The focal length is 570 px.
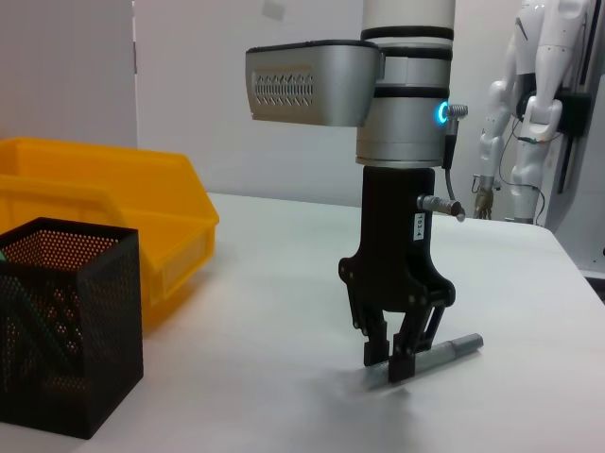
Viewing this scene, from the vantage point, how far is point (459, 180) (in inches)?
99.96

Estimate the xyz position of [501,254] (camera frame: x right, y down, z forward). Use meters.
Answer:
(0.241, 0.030, 0.679)

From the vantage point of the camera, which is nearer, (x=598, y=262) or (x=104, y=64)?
(x=104, y=64)

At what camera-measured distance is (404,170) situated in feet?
1.075

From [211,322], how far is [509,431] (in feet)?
0.798

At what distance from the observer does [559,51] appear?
1.715 metres

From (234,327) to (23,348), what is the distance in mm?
182

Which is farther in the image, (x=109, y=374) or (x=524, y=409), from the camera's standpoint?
(x=524, y=409)

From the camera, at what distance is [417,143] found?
12.55 inches

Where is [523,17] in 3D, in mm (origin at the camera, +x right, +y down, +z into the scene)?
(743, -692, 1897)

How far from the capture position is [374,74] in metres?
0.296

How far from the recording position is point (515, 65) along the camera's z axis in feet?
6.763

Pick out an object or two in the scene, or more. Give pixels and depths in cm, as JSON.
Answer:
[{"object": "pen holder", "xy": [61, 334], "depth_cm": 32.2}, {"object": "trash can", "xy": [113, 217], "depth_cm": 42.8}]

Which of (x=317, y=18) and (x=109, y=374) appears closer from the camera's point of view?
(x=109, y=374)

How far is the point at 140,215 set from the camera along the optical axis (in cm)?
56.3

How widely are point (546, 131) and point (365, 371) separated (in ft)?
5.233

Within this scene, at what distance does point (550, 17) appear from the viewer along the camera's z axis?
1.708 m

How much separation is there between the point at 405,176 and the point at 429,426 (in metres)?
0.165
